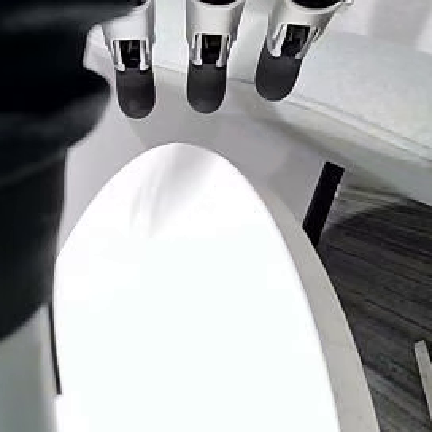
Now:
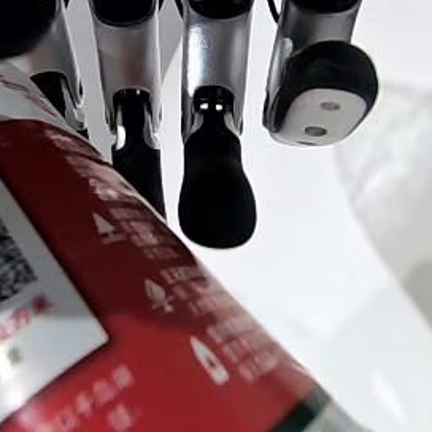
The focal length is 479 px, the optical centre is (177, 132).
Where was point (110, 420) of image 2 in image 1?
out of view
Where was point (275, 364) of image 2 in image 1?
out of view
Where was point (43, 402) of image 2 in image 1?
out of view
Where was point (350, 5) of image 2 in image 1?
on the gripper
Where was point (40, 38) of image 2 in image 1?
on the gripper
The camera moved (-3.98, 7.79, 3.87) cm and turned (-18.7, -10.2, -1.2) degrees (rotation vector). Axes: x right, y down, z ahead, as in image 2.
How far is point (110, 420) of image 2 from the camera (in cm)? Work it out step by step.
Same point in image 1: out of view, so can't triangulate
Estimated depth ≈ 5.8 cm
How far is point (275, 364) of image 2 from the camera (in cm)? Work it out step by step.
Same point in image 1: out of view, so can't triangulate
Estimated depth ≈ 7.0 cm
